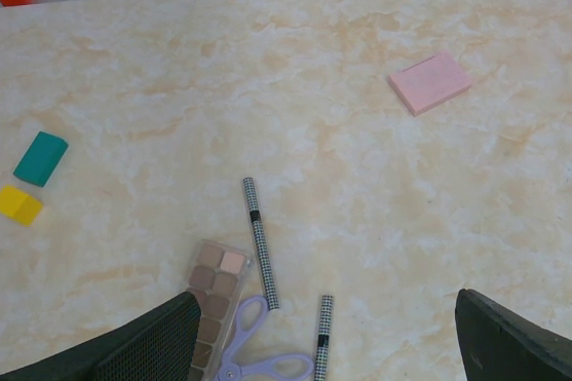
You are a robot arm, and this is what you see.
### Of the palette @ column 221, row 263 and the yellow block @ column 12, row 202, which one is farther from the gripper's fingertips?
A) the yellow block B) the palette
A

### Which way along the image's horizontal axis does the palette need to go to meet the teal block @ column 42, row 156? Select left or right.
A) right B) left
B

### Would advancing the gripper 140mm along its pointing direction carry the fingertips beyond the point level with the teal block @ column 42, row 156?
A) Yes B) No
B

